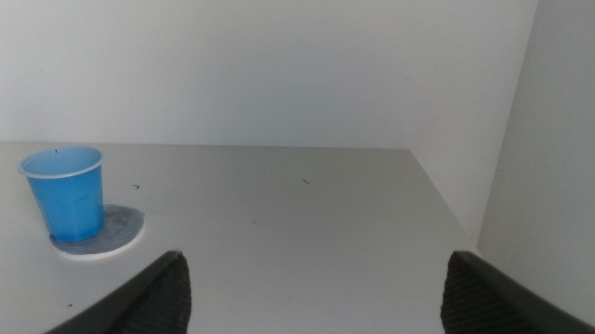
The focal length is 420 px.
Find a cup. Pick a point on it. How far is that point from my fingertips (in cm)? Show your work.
Where the fingertips would meet: pixel (321, 277), depth ≈ 11.9 cm
Cup: pixel (60, 170), depth ≈ 40.3 cm
Forward = object depth - fingertip depth = 40.3 - 11.9 = 28.4 cm
Right of the fingertips ≈ -23.2 cm
Down from the fingertips ≈ -2.8 cm
Straight-line distance = sqrt(forward^2 + right^2 + down^2) = sqrt(28.4^2 + (-23.2)^2 + (-2.8)^2) = 36.8 cm
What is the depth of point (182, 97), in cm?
63.2
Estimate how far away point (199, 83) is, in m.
0.622
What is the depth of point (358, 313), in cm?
35.0
